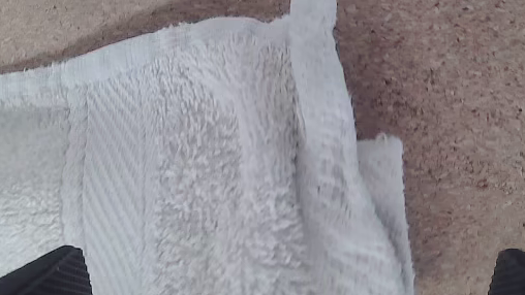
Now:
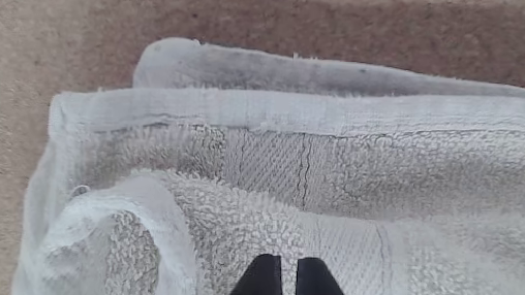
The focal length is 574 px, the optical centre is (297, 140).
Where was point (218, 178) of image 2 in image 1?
out of view
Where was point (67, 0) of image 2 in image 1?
out of view
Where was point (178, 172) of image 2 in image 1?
out of view
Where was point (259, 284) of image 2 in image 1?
on the gripper
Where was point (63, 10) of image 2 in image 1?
out of view
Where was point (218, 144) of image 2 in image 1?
out of view
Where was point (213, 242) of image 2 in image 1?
out of view
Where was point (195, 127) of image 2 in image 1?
out of view
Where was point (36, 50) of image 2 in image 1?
out of view
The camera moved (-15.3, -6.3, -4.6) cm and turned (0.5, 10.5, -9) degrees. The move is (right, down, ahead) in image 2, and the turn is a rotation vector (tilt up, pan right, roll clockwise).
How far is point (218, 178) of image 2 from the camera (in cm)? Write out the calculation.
Match in image 1: out of view, so can't triangulate
Depth by eye ≈ 16.2 cm
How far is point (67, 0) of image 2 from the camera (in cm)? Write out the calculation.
Match in image 1: out of view, so can't triangulate
Depth by eye ≈ 16.8 cm
